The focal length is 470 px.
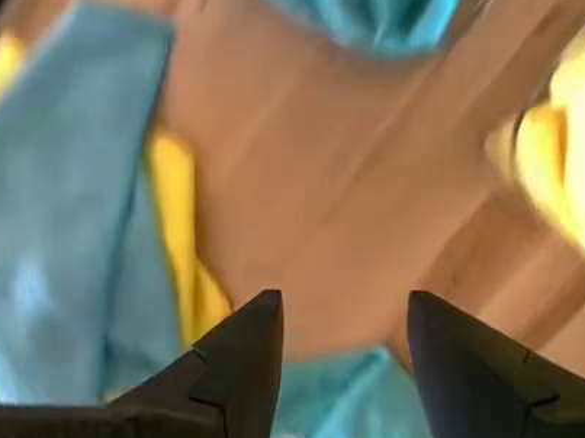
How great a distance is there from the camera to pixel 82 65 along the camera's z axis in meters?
0.288

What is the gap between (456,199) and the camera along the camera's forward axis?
28.1 centimetres

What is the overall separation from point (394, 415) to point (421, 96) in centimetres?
19.2

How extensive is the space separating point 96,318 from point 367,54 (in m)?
0.220

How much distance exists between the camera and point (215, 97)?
298 mm

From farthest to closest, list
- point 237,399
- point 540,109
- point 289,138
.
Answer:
point 289,138 → point 540,109 → point 237,399

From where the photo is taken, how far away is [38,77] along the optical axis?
0.915ft

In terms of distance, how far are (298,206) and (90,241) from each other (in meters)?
0.123

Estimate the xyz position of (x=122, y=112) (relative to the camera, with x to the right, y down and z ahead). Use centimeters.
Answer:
(-10.3, -6.5, 29.2)

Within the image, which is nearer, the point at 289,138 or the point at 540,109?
the point at 540,109

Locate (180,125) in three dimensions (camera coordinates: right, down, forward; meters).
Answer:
(-0.071, -0.059, 0.303)

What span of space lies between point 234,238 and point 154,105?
98mm

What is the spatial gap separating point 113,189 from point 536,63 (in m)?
0.257

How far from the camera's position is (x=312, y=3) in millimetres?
266

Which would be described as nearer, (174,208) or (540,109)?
(540,109)

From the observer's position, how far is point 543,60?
267 mm

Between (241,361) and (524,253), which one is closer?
(241,361)

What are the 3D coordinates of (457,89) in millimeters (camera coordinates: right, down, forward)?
(98, -77, 276)

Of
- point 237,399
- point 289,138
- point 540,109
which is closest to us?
point 237,399

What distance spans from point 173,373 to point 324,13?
24.6cm

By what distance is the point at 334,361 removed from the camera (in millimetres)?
299

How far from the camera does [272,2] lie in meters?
0.288

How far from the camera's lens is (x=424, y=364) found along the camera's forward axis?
0.090 metres
